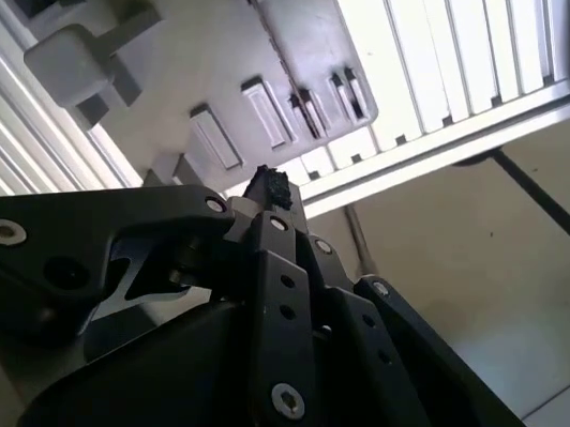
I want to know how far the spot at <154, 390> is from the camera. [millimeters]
61 mm
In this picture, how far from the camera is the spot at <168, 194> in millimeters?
101 mm
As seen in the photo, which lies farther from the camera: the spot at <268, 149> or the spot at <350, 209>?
The spot at <350, 209>
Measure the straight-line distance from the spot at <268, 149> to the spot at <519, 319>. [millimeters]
1668 mm
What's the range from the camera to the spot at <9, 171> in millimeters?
363 mm
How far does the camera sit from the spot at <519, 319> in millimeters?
1671 mm
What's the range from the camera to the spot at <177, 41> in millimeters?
304 mm
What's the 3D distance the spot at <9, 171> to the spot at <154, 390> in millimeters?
383 mm
